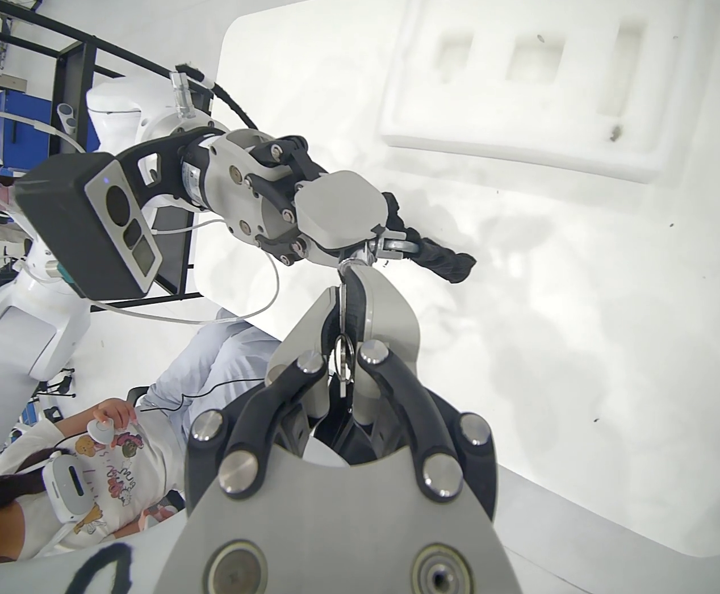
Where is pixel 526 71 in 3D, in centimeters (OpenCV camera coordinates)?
(18.3, -24.7, 27.4)

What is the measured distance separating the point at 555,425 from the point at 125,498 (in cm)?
97.8

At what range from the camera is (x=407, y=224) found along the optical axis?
0.392 m

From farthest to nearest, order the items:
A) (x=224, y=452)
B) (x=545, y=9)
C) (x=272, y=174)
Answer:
(x=545, y=9)
(x=272, y=174)
(x=224, y=452)

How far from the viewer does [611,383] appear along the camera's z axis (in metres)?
0.304

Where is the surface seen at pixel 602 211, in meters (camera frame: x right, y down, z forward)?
(0.269, -0.094, 0.288)

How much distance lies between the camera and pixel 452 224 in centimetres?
36.4

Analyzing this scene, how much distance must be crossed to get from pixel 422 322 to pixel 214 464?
1.178 ft

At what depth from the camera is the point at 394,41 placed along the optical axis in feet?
1.171

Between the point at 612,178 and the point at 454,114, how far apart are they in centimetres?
18.9

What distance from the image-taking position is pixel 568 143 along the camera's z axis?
10.46 inches

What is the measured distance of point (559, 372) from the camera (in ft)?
1.077

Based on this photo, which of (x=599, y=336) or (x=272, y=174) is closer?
(x=272, y=174)

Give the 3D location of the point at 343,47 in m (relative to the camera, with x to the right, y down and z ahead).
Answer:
(-0.025, -0.389, 0.391)

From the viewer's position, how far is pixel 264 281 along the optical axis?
535 millimetres

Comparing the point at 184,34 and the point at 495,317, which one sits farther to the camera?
the point at 184,34

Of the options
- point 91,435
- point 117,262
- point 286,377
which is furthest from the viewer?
point 91,435

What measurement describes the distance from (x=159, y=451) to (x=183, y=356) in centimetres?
26.8

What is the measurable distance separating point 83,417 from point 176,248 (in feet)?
2.007

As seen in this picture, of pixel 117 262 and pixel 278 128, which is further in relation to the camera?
pixel 278 128

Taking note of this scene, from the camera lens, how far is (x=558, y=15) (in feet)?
0.819

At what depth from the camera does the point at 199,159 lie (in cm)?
17.4

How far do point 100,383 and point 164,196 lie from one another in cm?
343.7
